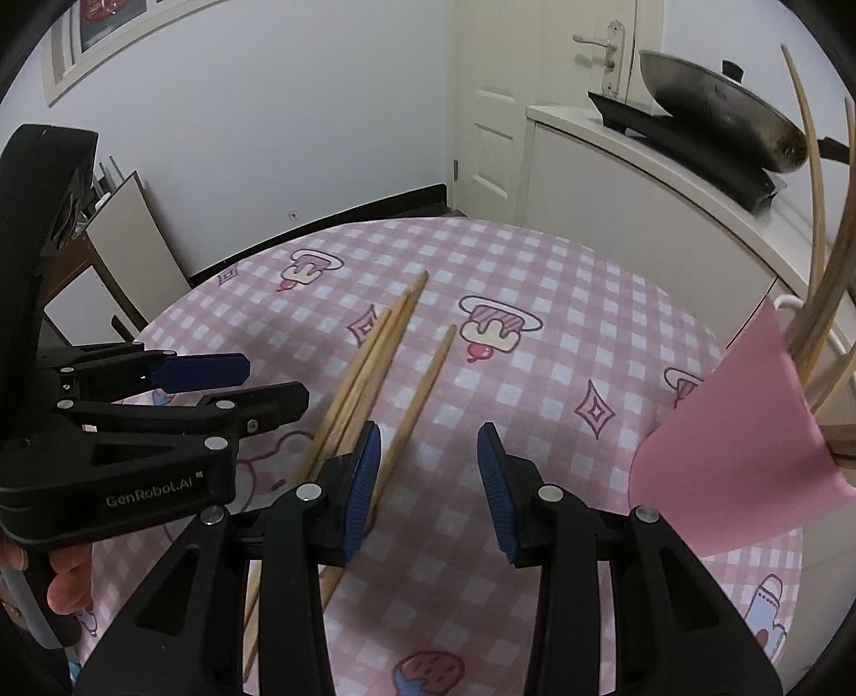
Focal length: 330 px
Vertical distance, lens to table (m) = 0.152
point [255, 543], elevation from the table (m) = 0.082
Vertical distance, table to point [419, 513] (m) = 0.000
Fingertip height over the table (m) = 0.027
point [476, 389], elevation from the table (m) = 0.000
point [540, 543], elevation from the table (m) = 0.075
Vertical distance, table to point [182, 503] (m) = 0.082
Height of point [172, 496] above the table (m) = 0.086
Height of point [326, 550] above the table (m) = 0.080
